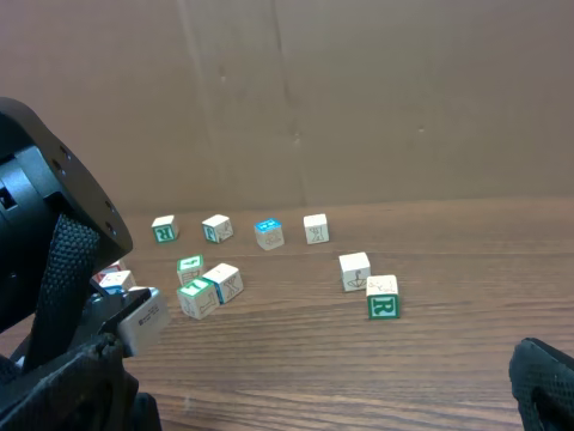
remaining TCP advance to the small white-sided wooden cube seen at (x=355, y=263) - 29 cm
the teal-lettered cube seen at (x=382, y=283) offset left or right of the jaws - 5 cm right
forward reach from the gripper tips to the teal-lettered cube seen at (x=382, y=283) - 25 cm
